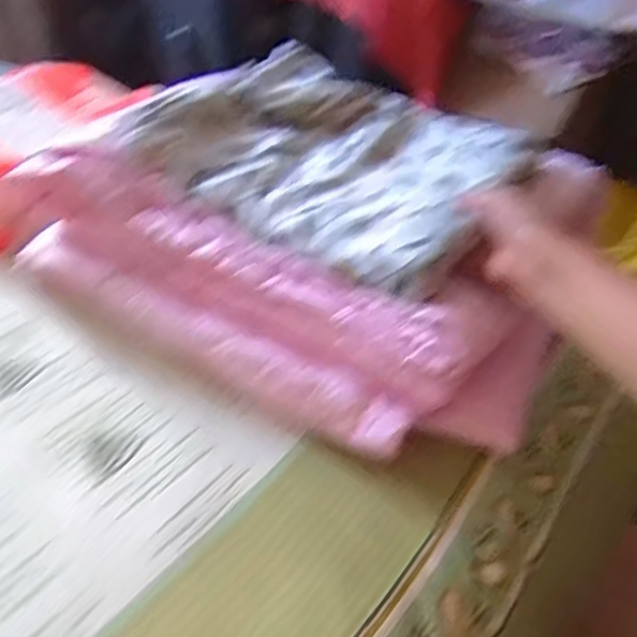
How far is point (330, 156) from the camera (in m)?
0.626
